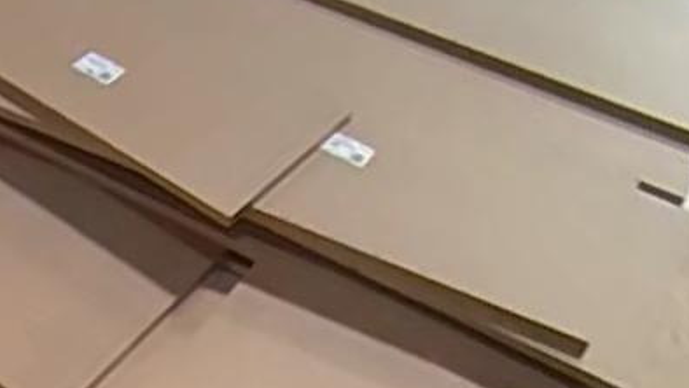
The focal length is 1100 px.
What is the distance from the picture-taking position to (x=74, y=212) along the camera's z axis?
1.369m

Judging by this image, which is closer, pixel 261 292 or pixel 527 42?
pixel 261 292

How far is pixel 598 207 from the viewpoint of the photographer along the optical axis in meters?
1.459

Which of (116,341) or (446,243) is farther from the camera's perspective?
(446,243)

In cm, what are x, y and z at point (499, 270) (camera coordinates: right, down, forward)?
(19.0, 9.3, 139.5)

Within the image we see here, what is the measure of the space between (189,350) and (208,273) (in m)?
0.109

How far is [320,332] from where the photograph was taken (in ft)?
4.220

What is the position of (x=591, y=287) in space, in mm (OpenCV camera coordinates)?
(308, 117, 1429)

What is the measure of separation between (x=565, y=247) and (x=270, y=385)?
442mm

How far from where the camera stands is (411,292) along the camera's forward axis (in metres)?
1.320

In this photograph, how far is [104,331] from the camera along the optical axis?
4.048 feet

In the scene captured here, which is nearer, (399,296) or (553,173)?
(399,296)

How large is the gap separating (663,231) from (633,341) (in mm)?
148

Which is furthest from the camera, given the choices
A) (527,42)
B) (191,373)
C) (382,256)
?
(527,42)

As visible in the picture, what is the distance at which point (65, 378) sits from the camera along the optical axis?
1189 millimetres

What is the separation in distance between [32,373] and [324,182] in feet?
1.368

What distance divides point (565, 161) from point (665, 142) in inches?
5.26

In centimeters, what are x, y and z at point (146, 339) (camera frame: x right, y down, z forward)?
(-22.6, 16.7, 124.2)

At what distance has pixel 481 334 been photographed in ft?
4.198

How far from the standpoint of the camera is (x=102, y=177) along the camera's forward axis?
4.518ft

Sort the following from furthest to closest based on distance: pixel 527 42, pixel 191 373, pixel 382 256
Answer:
pixel 527 42 → pixel 382 256 → pixel 191 373

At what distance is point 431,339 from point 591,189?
32.9cm

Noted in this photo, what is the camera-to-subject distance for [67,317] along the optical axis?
4.076 feet
